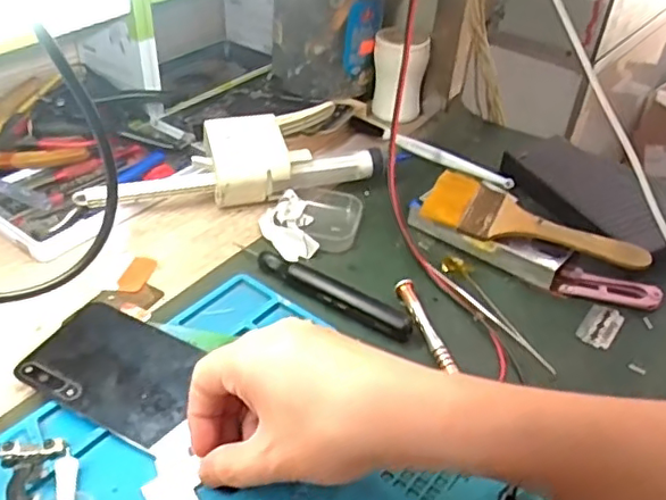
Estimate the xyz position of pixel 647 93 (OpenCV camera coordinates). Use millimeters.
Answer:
(1000, -497, 2088)

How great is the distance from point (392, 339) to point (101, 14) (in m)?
0.36

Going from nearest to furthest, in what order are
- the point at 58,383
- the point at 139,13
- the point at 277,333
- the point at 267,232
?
the point at 277,333
the point at 58,383
the point at 267,232
the point at 139,13

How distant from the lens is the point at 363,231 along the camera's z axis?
53.3 cm

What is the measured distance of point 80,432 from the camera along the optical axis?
1.175 feet

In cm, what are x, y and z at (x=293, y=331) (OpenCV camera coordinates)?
(-1.9, 3.9, 31.3)

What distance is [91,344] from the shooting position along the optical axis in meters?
0.41

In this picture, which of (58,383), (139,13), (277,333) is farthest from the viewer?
(139,13)

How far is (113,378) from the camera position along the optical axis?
386 millimetres

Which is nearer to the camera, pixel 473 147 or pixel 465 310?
pixel 465 310

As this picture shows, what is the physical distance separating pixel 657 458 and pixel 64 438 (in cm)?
29.1

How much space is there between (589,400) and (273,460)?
0.14 meters

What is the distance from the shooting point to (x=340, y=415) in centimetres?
27.8

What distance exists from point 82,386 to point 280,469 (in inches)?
5.95

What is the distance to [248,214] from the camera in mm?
544

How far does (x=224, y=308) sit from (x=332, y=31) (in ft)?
1.06

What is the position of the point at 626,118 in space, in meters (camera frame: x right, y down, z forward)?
(0.999, -0.447, 2.233)

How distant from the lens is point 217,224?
0.53 meters

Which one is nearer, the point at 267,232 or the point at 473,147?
the point at 267,232

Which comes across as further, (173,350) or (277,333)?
(173,350)

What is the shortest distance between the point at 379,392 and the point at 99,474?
0.17 meters

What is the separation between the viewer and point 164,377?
388 millimetres

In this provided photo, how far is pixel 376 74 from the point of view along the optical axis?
672 mm
